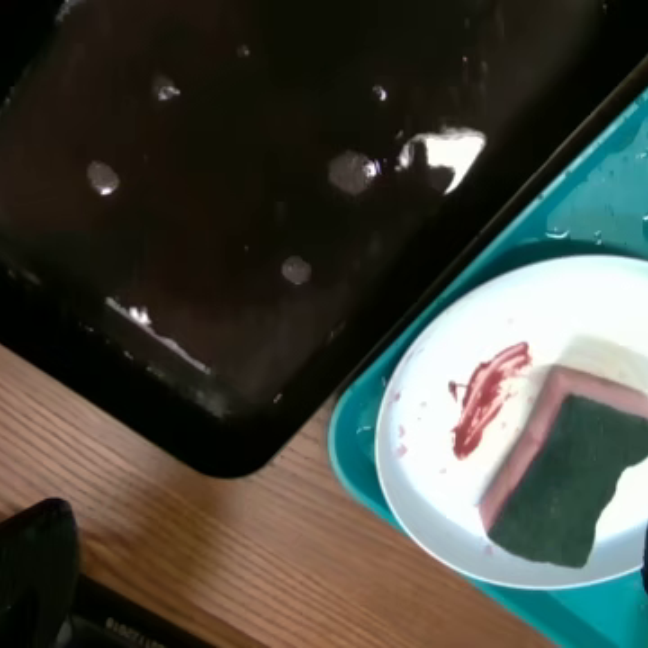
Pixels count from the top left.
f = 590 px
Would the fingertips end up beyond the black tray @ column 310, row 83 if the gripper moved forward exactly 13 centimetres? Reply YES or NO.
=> NO.
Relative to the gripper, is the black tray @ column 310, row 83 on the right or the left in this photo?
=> Left.
